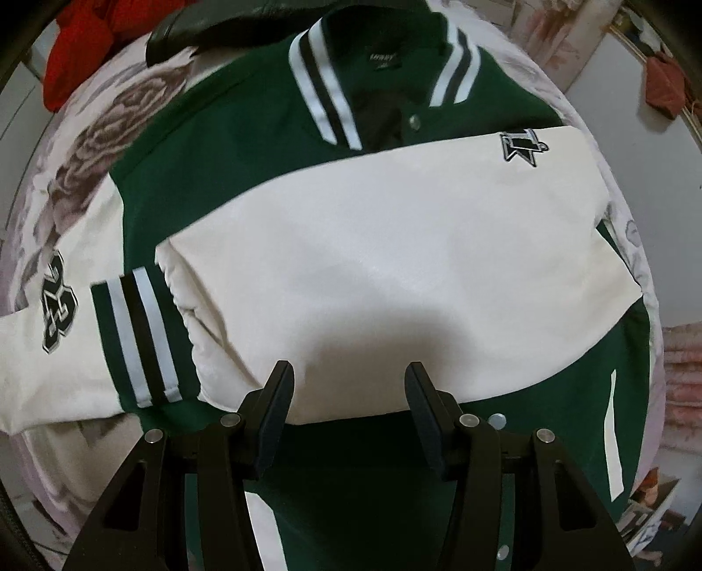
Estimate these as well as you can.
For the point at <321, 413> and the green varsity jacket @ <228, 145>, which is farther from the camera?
green varsity jacket @ <228, 145>

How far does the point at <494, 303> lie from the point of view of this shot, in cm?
13.1

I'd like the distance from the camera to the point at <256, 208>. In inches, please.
6.2

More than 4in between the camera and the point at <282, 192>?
Yes.

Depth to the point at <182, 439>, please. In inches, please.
2.7

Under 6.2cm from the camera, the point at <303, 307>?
No.

